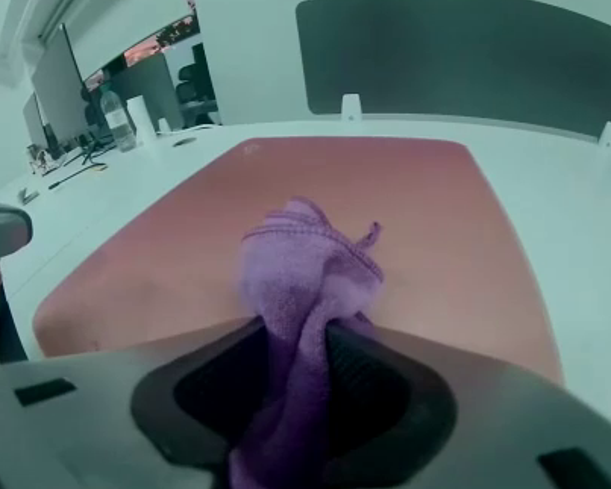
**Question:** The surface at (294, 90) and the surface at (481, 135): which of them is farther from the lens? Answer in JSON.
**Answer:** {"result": "surface at (294, 90)"}

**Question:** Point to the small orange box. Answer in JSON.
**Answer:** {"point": null}

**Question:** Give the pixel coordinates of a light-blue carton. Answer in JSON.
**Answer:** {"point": null}

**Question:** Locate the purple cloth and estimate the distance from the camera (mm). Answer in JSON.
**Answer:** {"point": [302, 264], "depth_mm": 106}

